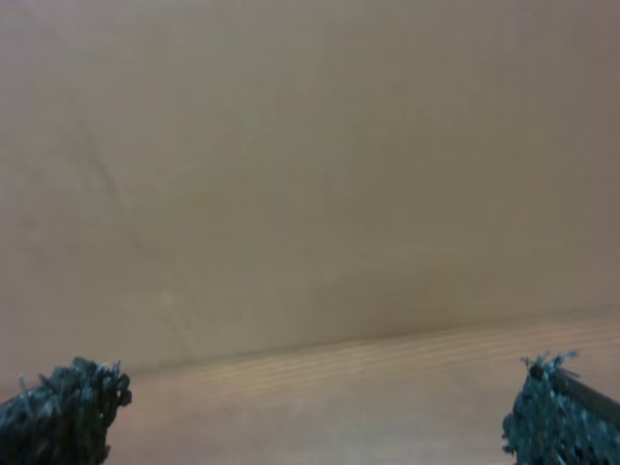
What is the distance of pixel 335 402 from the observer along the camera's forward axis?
1.546 feet

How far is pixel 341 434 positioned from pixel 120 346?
0.294 m

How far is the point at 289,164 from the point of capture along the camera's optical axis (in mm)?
393

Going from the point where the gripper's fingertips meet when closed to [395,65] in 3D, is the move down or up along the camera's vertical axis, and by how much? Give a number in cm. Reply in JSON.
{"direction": "up", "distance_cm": 17.2}

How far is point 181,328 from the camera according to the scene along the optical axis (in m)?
0.514

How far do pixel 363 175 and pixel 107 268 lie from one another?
29.3 cm

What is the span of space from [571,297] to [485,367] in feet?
0.468

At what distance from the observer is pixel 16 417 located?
6.7cm

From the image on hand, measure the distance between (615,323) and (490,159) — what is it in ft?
0.931

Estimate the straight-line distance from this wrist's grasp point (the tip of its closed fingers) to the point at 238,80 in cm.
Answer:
30.6

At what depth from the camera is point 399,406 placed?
45.5cm

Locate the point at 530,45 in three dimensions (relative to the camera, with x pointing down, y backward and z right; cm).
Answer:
(-15.2, -33.2, 17.9)

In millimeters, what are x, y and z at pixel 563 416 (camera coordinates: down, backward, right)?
(35, -79, 49)

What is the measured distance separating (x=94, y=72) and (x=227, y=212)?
6.49 inches

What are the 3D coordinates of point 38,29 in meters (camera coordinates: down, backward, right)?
(-0.158, -0.326, -0.210)

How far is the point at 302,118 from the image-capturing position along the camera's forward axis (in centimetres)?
36.8

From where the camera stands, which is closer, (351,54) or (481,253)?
(351,54)

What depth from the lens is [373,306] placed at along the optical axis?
0.500m

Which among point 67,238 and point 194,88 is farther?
point 67,238

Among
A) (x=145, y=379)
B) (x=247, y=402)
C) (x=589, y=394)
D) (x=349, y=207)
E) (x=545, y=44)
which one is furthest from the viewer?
(x=145, y=379)

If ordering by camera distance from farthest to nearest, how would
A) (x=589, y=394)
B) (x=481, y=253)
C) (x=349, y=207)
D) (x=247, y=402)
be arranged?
(x=247, y=402) > (x=481, y=253) > (x=349, y=207) > (x=589, y=394)

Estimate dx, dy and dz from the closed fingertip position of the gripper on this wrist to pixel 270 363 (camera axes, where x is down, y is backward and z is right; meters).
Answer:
(0.131, -0.436, -0.052)

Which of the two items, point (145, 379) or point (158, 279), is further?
point (145, 379)

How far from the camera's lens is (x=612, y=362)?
45.0cm

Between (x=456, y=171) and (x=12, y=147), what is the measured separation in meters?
0.409

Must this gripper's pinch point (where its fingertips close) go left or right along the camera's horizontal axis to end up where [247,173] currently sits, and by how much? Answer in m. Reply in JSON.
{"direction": "left", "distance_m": 0.061}

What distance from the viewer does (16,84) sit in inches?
13.73
